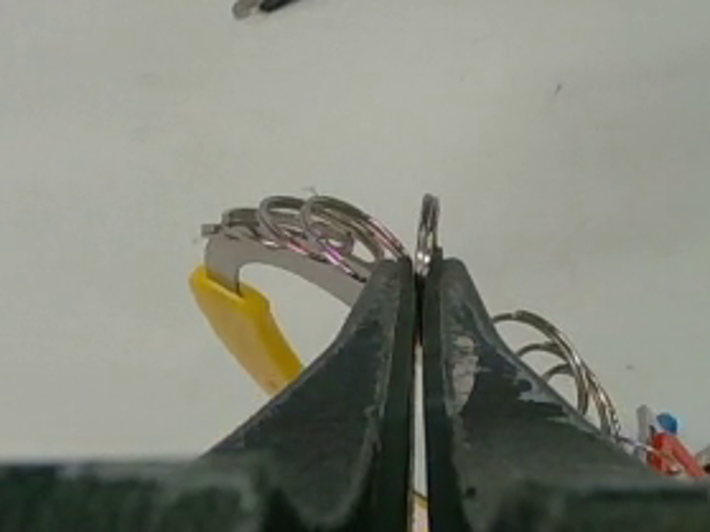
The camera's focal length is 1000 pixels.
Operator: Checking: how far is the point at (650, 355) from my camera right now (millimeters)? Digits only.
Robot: 307
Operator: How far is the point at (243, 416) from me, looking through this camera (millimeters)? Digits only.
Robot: 363
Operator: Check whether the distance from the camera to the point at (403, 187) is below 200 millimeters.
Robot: no
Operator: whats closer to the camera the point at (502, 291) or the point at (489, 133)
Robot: point at (502, 291)
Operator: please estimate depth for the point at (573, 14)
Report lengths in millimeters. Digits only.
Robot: 434
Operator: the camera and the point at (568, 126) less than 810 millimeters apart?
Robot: yes
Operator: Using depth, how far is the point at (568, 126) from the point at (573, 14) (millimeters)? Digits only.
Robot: 75
